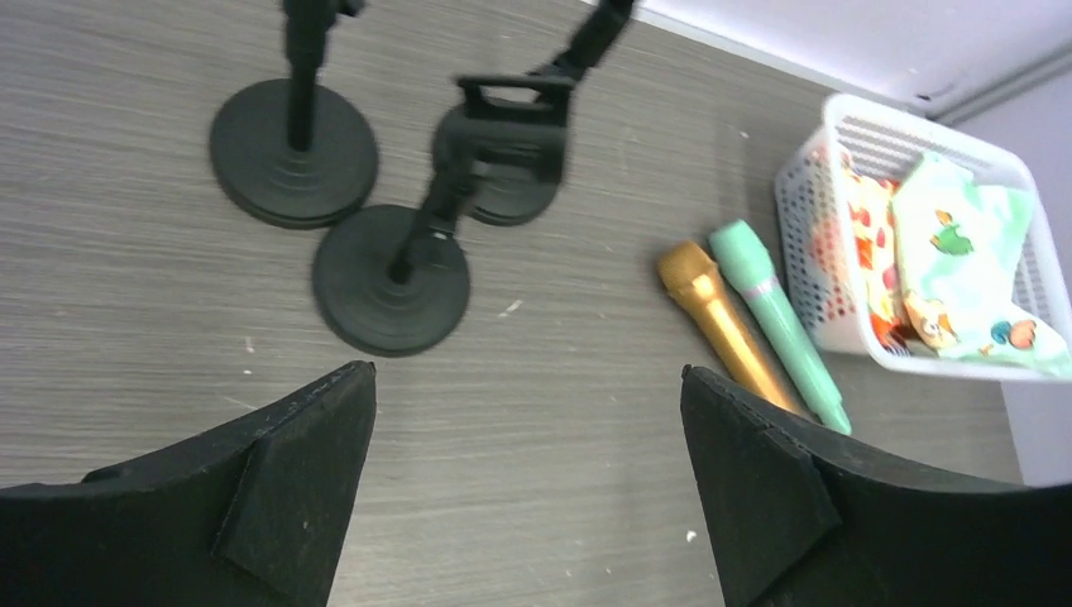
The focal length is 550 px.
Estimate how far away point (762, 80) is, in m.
0.633
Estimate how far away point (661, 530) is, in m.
0.441
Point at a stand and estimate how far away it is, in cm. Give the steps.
Position in the image: (296, 167)
Endpoints: (218, 114), (360, 114)
Apparent span = 360 - 218 = 142 px
Real span ≈ 9.4 cm
Depth = focal length × real span / apparent span = 550 × 9.4 / 142 = 36.4 cm
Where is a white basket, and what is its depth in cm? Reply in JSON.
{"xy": [880, 133], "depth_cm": 55.5}
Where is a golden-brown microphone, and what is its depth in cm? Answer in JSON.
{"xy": [690, 277], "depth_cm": 46.4}
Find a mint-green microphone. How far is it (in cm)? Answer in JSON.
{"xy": [742, 256], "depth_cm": 50.0}
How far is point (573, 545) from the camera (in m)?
0.408
